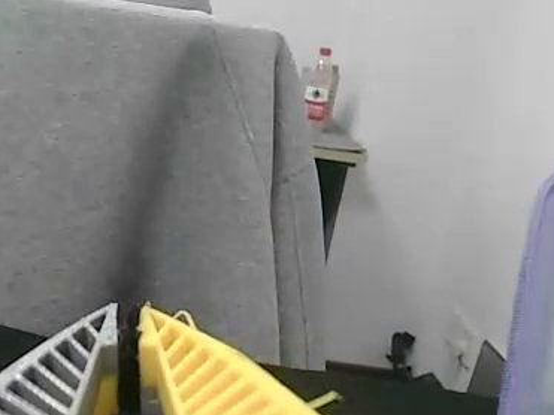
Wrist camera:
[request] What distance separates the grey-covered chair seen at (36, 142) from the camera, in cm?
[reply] around 47.2 cm
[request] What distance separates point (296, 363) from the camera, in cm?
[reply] around 54.0 cm
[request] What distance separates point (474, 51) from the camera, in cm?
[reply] around 167.1 cm
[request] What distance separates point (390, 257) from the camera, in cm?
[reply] around 189.6 cm
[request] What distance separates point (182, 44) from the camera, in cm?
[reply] around 47.2 cm
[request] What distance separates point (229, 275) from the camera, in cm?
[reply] around 51.1 cm
